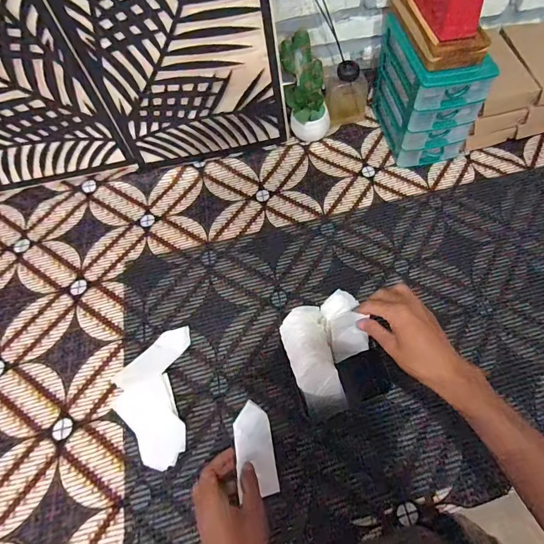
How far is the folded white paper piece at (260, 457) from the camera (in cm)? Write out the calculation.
Endpoints: (248, 400), (264, 498)
True size ~ 13.2 cm
Size in pixels = sqrt((264 - 248)**2 + (498 - 400)**2) = 99 px
Focal length ~ 380 px
Depth = focal length * true size / size in pixels = 380 * 13.2 / 99 = 50.7 cm
